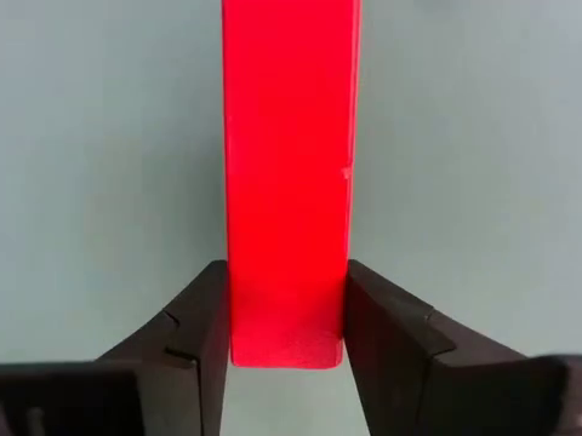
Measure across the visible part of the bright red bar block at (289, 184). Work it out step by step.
Real size ~ 2.8 cm
Endpoints: (227, 184), (351, 184)
Apparent size = 351 - 227 = 124 px
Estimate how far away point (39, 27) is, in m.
0.13
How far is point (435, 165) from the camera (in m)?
0.12
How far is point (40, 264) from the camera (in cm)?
14.5
